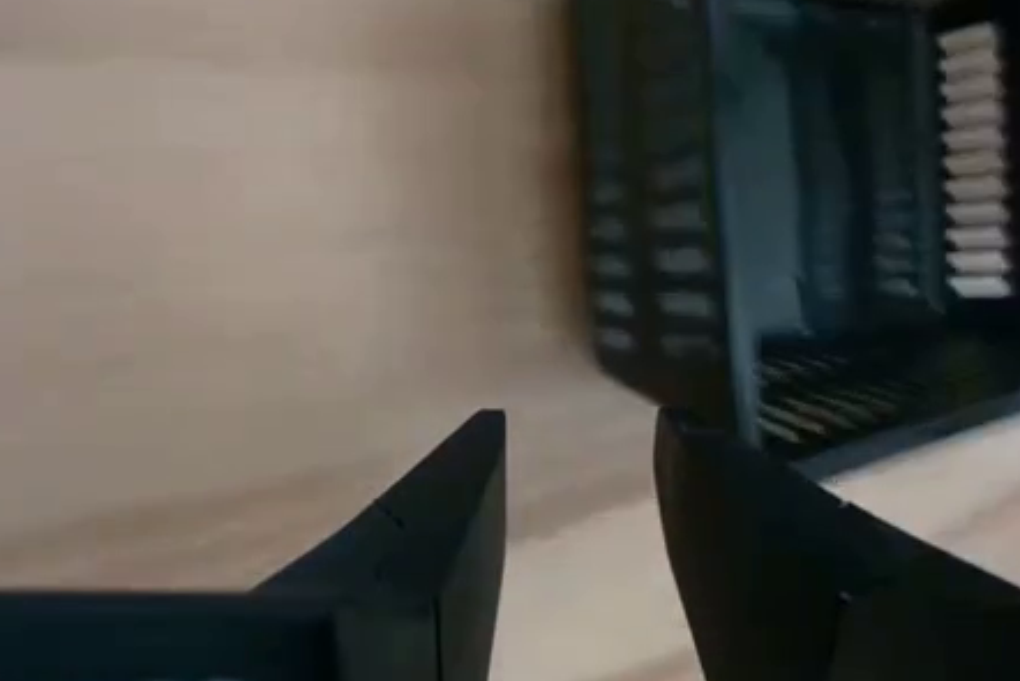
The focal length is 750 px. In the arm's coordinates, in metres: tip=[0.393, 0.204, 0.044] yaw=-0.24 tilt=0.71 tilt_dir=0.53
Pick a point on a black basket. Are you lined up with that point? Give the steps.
Black basket: pixel (868, 51)
Spot straight below the gripper: (442, 424)
Offset right in the image ≈ 0.122 m
Offset up in the image ≈ 0.101 m
Image right, in the arm's axes = (cos(yaw), sin(yaw)) = (cos(-0.24), sin(-0.24)) = (0.971, -0.238)
Image up, in the arm's axes = (-sin(yaw), cos(yaw)) = (0.238, 0.971)
Move = offset right × image right + offset up × image up = 0.122 × (0.971, -0.238) + 0.101 × (0.238, 0.971) = (0.142, 0.069) m
Target = tip + move = (0.393, 0.204) + (0.142, 0.069) = (0.535, 0.273) m
Length of the move = √(0.142² + 0.069²) = 0.158 m
Lined up (within 0.02 m)? 0.158 ≥ 0.02, so no
